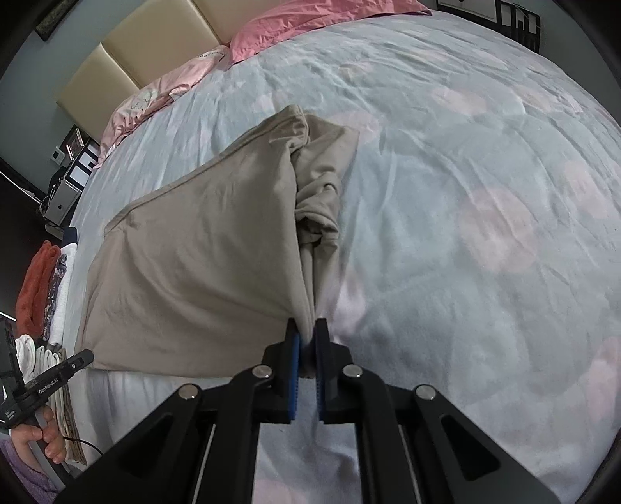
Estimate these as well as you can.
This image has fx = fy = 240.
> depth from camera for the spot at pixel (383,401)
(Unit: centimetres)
6 centimetres
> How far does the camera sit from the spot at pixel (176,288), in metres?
0.21 metres
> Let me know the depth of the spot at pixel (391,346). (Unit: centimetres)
13 centimetres
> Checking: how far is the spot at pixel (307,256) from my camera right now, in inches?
7 inches
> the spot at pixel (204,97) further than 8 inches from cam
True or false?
True
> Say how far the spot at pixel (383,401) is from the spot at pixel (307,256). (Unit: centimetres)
12 centimetres
